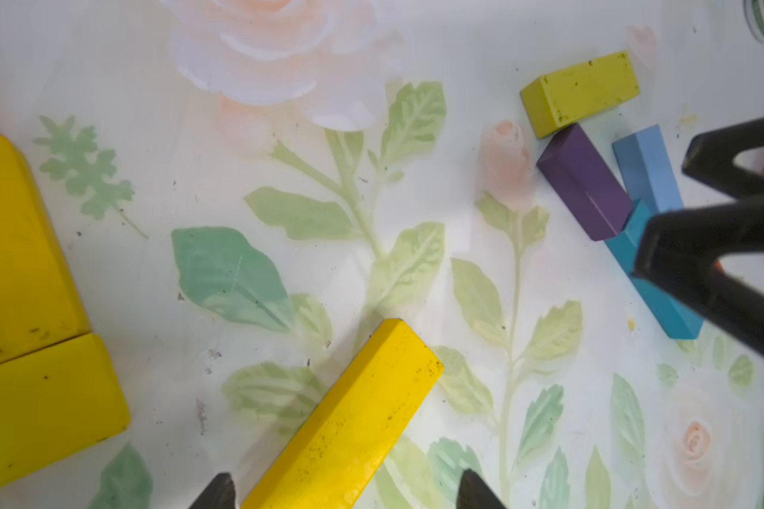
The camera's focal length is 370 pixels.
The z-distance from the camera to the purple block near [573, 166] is 20.5 centimeters.
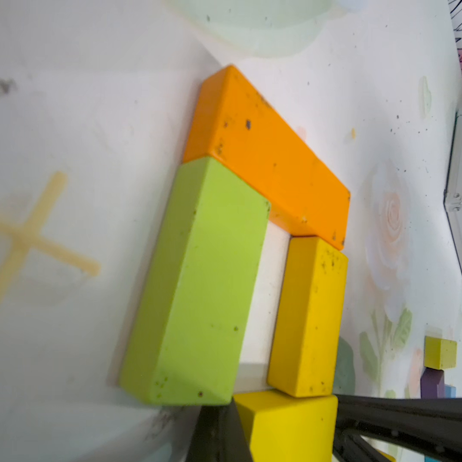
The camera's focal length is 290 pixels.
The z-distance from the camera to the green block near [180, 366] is 7.3 centimeters.
